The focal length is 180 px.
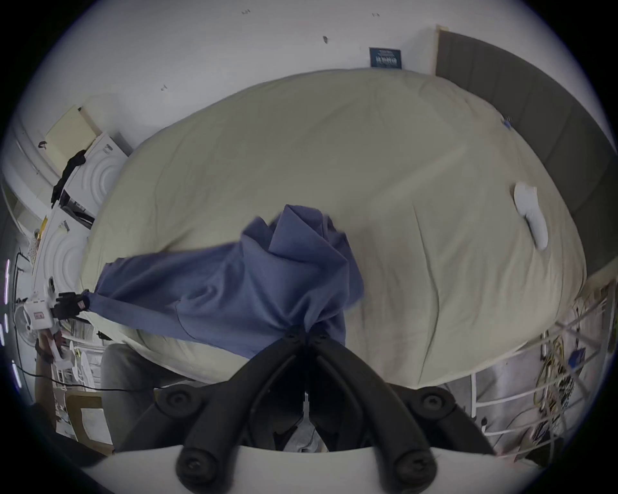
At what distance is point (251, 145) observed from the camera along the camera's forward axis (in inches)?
14.05

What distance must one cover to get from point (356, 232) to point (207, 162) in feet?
1.271

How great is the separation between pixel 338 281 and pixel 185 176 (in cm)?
45.3

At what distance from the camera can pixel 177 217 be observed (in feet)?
1.016

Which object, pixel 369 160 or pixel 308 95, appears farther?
pixel 308 95

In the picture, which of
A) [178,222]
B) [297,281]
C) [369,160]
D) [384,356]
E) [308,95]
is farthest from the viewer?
[308,95]

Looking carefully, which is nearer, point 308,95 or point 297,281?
point 297,281

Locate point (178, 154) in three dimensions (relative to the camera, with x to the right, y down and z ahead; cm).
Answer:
(-42.9, -30.6, 45.0)

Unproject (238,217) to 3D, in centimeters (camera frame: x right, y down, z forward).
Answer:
(-11.2, -4.7, 27.3)

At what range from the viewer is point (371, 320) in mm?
182

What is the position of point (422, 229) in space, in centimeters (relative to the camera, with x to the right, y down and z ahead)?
(14.9, -2.3, 21.1)

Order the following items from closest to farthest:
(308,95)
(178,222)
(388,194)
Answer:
(388,194)
(178,222)
(308,95)

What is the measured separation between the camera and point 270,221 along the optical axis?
258 millimetres

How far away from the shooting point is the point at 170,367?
199 mm

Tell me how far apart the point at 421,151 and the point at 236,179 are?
0.351 metres

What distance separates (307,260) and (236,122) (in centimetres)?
54.3

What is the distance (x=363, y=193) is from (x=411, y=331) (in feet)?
0.631

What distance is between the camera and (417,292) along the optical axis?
183 mm

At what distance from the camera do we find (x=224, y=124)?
46.0 cm

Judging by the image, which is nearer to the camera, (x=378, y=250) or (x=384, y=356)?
(x=384, y=356)

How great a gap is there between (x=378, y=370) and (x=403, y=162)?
0.305 m

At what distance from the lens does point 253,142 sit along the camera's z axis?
0.361 metres

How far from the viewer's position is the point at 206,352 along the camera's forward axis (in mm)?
200
